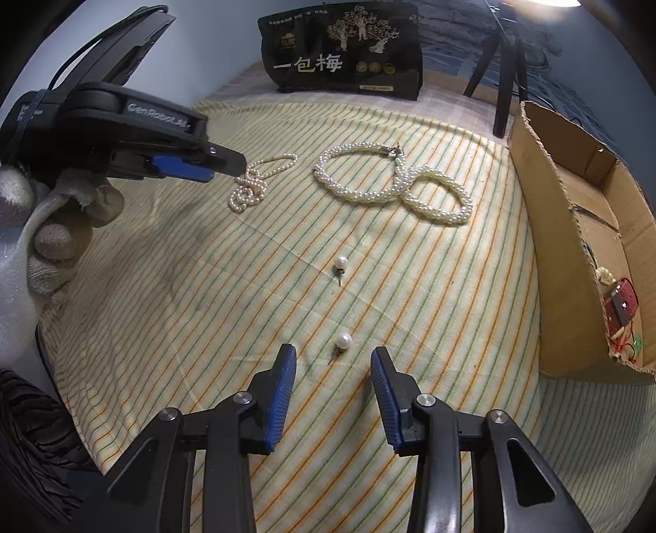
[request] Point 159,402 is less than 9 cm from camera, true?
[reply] Nope
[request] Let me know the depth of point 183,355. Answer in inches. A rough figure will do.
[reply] 6 in
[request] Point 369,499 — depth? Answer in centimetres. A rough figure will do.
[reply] 10 cm
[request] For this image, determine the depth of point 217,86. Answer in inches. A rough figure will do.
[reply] 15 in
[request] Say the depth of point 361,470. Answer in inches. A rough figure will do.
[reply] 4 in
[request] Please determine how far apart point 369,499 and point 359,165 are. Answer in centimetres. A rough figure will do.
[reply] 24 cm
